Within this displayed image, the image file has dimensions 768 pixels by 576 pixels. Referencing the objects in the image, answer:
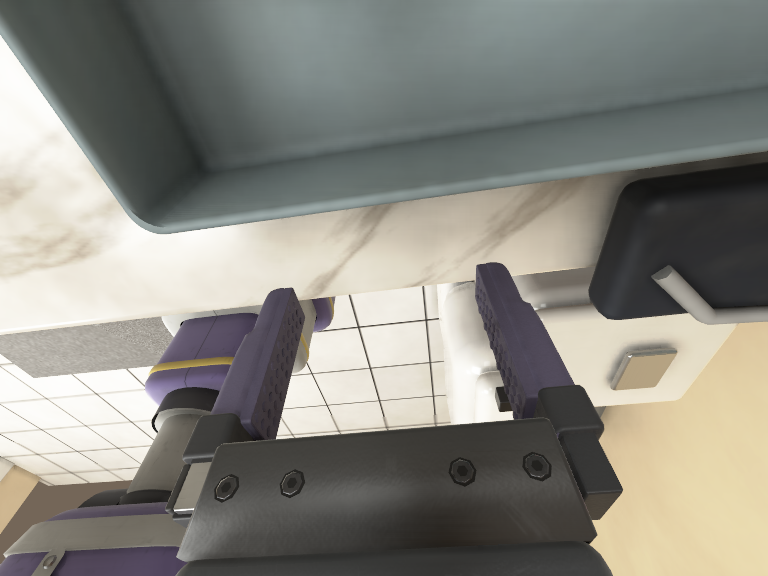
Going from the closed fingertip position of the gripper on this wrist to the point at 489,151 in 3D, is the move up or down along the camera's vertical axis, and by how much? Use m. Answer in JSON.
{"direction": "up", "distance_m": 0.046}

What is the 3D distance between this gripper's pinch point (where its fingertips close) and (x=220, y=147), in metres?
0.09

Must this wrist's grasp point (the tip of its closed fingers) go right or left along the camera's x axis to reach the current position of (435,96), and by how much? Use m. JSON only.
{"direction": "right", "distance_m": 0.018}

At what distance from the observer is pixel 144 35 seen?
108mm

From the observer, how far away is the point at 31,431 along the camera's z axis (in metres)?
2.06

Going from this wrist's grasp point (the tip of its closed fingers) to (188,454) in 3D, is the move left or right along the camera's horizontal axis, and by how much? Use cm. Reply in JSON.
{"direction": "left", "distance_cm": 4.6}

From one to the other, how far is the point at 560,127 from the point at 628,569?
164.4 centimetres

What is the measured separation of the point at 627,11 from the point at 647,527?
1.42 m

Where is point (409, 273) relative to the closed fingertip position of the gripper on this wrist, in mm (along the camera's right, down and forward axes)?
(13, -9, 47)

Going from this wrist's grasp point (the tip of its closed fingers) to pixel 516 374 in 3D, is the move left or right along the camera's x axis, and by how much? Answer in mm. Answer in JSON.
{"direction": "right", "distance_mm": 34}

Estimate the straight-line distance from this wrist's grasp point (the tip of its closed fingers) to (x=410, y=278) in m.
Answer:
0.05

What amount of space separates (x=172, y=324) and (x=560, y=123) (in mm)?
592

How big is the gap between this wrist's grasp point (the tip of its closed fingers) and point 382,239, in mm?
42

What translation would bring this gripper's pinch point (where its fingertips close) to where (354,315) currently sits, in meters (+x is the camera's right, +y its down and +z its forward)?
(-0.127, 0.116, 1.299)

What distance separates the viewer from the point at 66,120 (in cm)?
8.3

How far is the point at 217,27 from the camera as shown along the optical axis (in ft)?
0.35

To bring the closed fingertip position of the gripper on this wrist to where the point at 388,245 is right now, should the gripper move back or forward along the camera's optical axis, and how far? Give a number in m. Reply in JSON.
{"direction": "forward", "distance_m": 0.035}

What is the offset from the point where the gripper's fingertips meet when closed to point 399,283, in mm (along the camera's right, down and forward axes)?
(8, -4, 51)

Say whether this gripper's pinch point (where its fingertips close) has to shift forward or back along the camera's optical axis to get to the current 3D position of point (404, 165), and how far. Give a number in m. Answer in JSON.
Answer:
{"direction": "back", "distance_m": 0.021}

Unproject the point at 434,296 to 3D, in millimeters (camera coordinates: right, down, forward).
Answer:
(206, 35, 1362)
